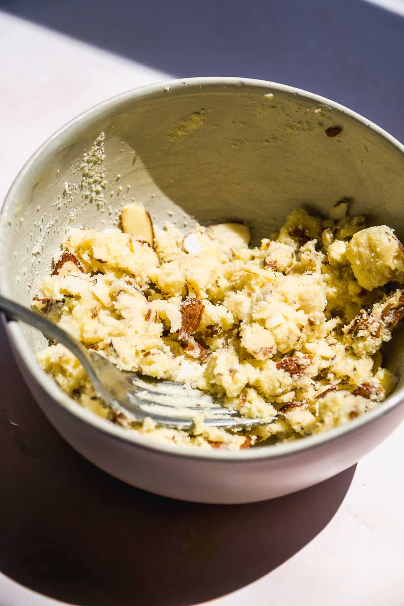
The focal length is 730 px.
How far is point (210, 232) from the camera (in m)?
0.27
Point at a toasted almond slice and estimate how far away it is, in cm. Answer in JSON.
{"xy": [230, 234], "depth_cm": 26.8}
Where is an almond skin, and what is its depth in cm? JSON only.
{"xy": [190, 317], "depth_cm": 23.1}
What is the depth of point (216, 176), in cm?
26.5
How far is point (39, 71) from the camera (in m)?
0.30
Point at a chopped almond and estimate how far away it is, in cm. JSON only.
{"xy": [137, 223], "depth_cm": 25.8}
